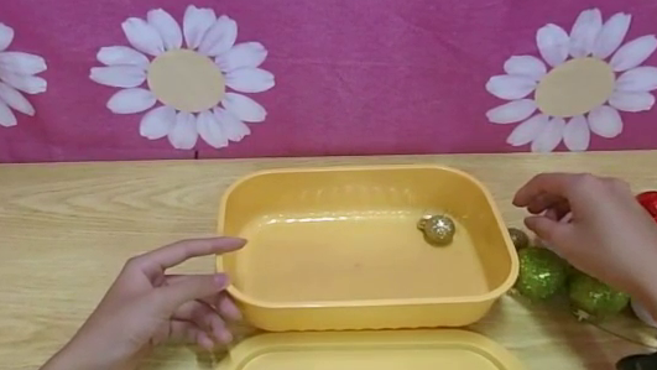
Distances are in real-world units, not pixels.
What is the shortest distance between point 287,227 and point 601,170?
348 mm

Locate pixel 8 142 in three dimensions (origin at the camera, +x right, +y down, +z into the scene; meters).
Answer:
(-0.357, -0.051, 0.658)

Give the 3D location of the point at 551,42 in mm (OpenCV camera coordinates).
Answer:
(214, -154, 609)

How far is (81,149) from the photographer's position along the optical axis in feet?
2.206

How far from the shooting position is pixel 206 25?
1.879ft

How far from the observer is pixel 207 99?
635mm

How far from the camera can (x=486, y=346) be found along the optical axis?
1.741 feet

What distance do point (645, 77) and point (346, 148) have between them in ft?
1.028

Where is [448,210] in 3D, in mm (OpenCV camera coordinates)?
(115, 26, 624)

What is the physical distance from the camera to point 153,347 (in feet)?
1.691

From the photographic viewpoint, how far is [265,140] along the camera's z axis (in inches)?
26.74

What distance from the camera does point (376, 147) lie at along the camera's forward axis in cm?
70.0

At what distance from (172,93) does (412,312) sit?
33.2cm

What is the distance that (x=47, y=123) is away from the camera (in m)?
0.635

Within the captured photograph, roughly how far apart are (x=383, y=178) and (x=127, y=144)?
285 mm

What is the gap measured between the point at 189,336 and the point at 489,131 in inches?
15.39

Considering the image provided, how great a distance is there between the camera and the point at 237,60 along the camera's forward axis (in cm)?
59.8

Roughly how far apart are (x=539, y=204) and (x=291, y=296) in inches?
9.14
